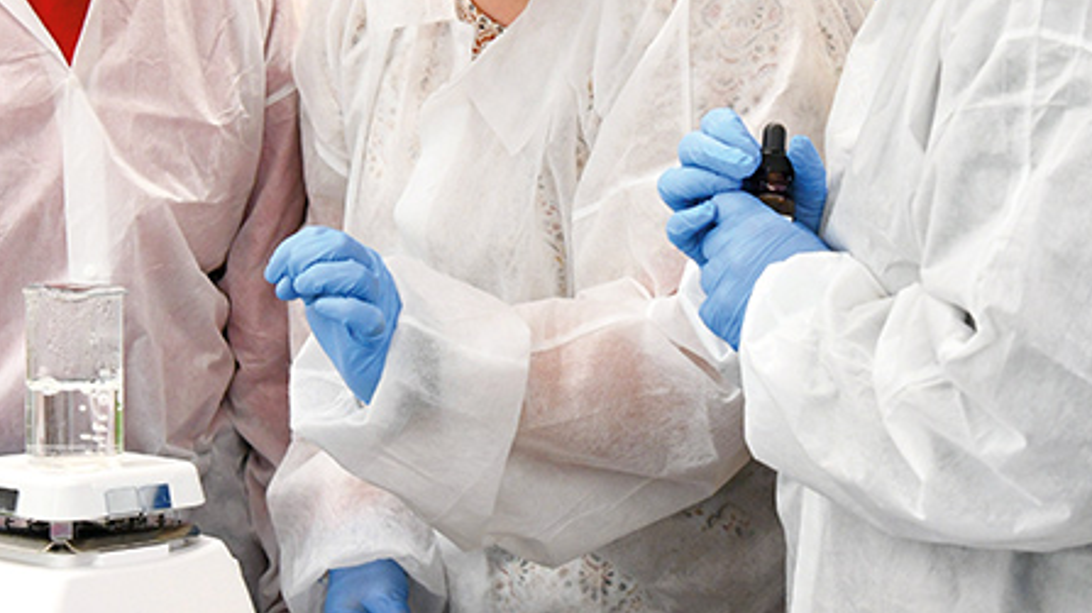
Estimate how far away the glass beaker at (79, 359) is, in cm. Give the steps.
Endpoints: (72, 284), (72, 456)
Actual size ≈ 13.7 cm
Apparent size = 456 - 284 = 172 px
Focal length ≈ 1890 px
Depth = focal length × actual size / apparent size = 1890 × 13.7 / 172 = 150.5 cm
